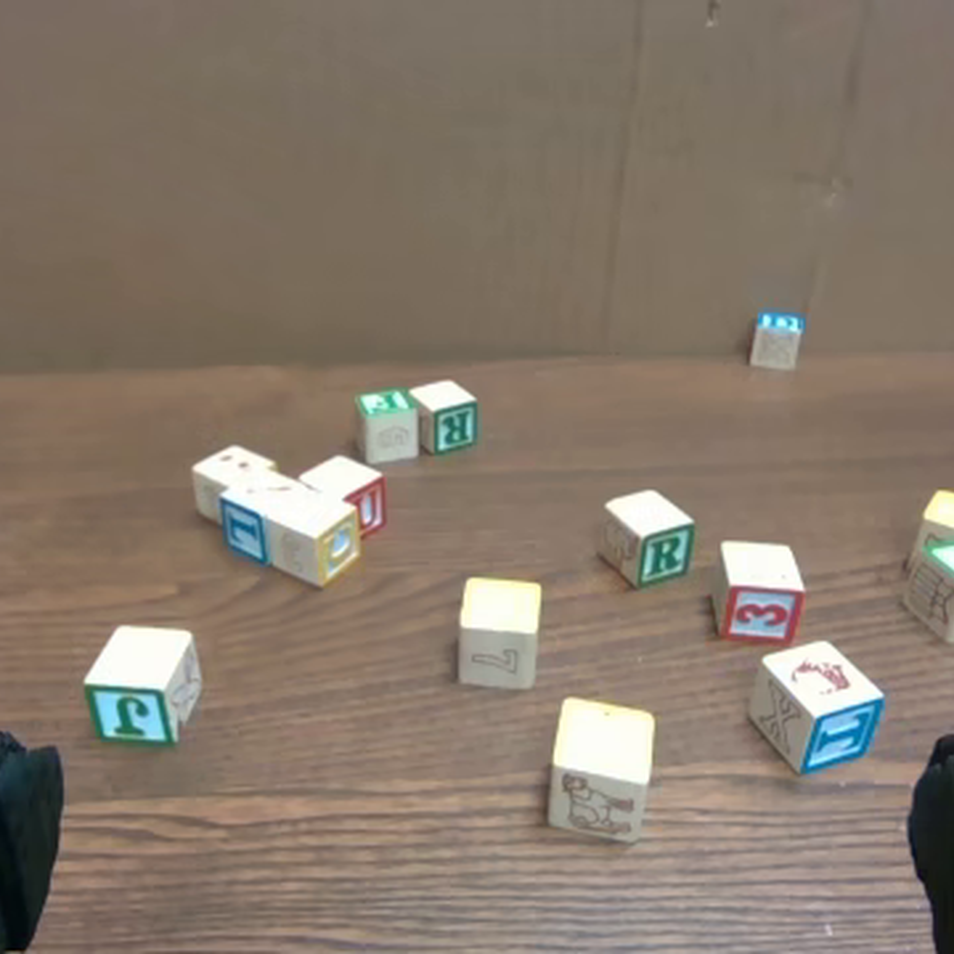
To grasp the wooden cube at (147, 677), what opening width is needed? 41 mm
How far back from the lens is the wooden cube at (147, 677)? 301 mm
